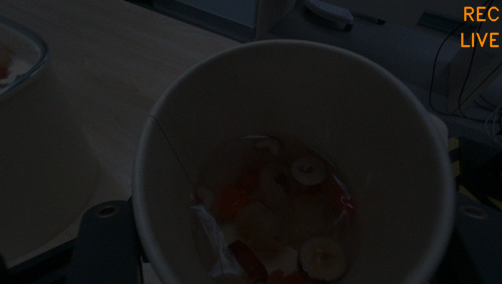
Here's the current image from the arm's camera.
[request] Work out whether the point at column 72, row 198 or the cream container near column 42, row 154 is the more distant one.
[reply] the point at column 72, row 198
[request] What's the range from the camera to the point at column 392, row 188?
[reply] approximately 83 millimeters
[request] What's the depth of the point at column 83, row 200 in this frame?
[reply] approximately 227 millimeters
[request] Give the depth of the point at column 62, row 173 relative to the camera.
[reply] approximately 194 millimeters
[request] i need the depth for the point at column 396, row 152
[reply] approximately 82 millimeters
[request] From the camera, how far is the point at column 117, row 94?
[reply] approximately 330 millimeters
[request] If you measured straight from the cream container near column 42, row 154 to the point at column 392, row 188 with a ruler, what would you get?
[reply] approximately 206 millimeters
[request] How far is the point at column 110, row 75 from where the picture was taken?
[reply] approximately 353 millimeters
